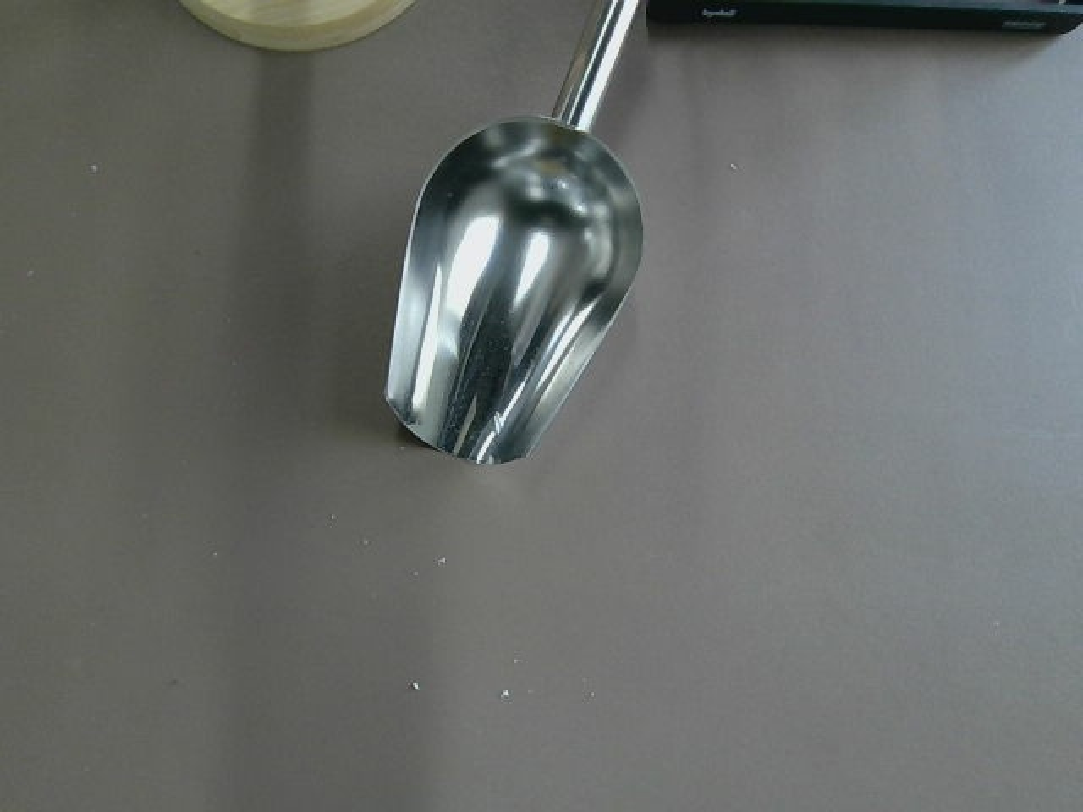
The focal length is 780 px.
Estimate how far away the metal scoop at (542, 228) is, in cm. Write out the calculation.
Physical span: about 9.6 cm
Edges: (416, 203), (642, 248)
Span in pixels = sqrt((642 - 416)^2 + (248 - 203)^2) = 230 px
Depth = focal length * physical span / span in pixels = 780 * 9.6 / 230 = 32.6 cm
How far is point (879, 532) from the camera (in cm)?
35.3
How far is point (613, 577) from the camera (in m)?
0.350
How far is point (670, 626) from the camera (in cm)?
34.8
